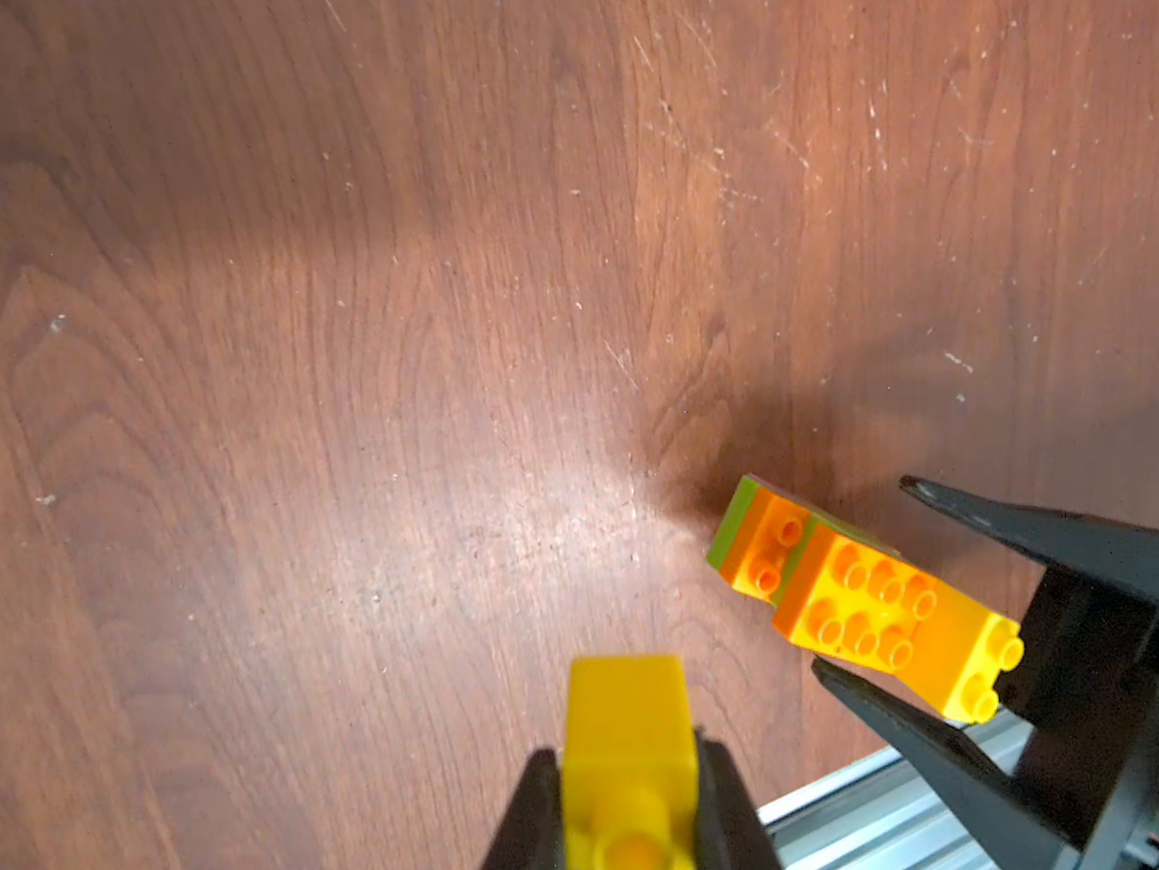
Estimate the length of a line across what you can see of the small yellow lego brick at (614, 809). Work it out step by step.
Real span ≈ 1.4 cm
Edge pixels: (563, 809), (695, 809)
Span in pixels = 695 - 563 = 132 px
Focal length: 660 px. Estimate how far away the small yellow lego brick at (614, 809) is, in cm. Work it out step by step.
Depth = focal length * real span / span in pixels = 660 * 1.4 / 132 = 7.0 cm
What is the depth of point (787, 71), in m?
0.22
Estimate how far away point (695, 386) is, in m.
0.23
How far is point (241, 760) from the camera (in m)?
0.20
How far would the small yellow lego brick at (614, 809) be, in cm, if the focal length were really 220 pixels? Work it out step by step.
Depth = focal length * real span / span in pixels = 220 * 1.4 / 132 = 2.3 cm
